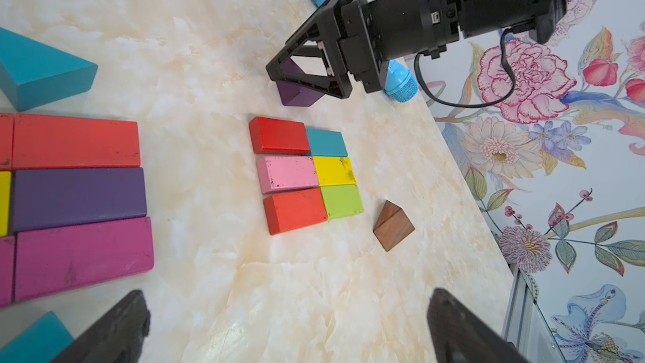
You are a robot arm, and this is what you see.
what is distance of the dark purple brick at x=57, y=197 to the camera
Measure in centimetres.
Approximately 15.2 centimetres
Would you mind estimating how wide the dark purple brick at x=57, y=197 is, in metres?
Approximately 0.029 metres
